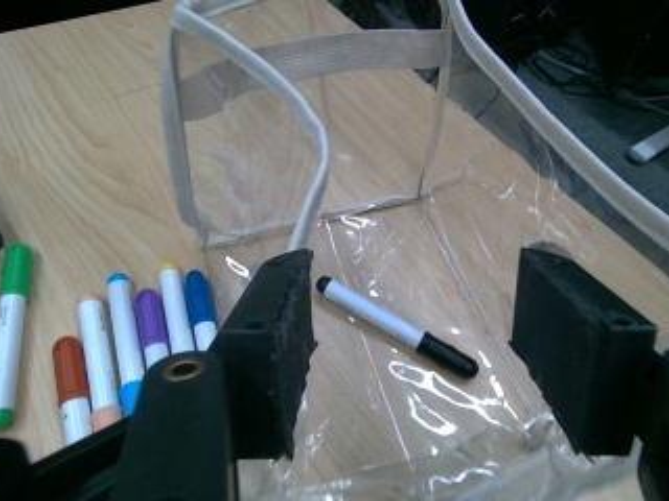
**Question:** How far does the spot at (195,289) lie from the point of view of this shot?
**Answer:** 0.339 m

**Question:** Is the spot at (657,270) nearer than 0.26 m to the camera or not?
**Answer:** no

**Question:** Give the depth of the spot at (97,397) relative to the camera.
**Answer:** 0.294 m

